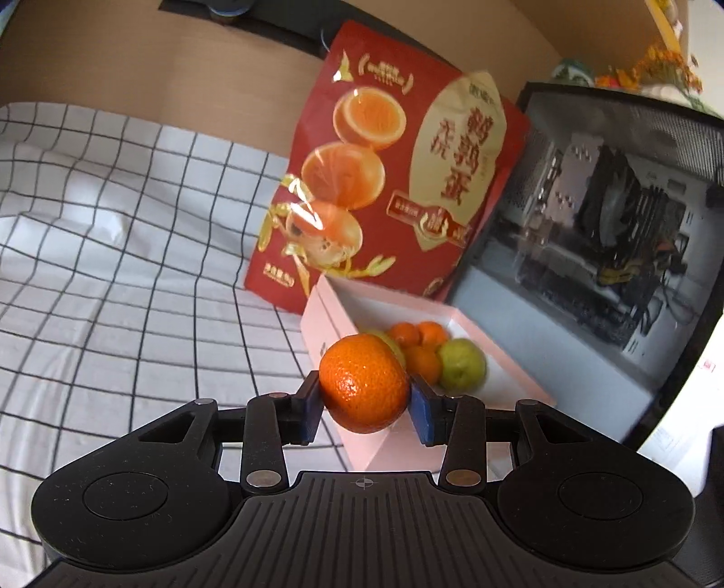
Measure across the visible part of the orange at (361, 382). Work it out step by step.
Physical size ≈ 4.0 cm
Opposite edges: (338, 341), (386, 426)
Apparent size = √((386 - 338)² + (426 - 341)²) = 98 px
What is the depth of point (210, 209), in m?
0.384
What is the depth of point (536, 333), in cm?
36.1
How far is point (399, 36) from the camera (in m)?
0.349
